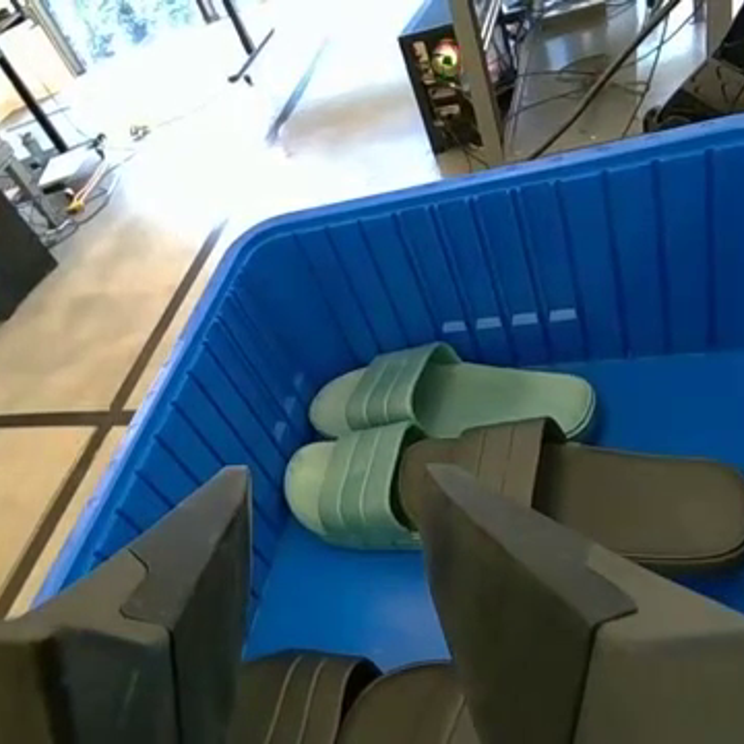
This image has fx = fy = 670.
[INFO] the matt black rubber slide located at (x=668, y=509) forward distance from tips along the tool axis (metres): 0.260
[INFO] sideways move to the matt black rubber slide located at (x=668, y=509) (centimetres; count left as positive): -22.8
